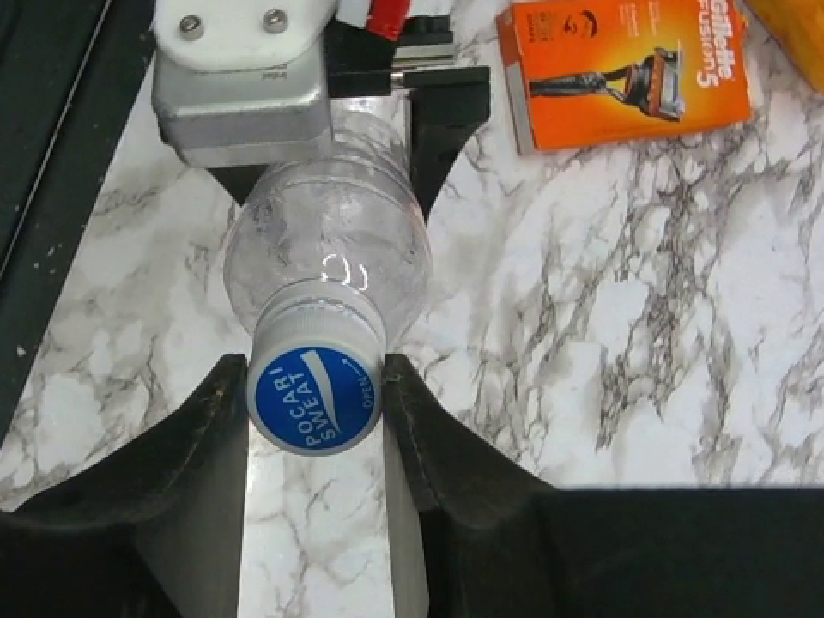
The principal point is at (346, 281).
Operator: what's the x/y/z offset of the bottle from the fingertips in cm? camera axes: x right, y down, z forward
Robot: [1.0, -2.9, 3.1]
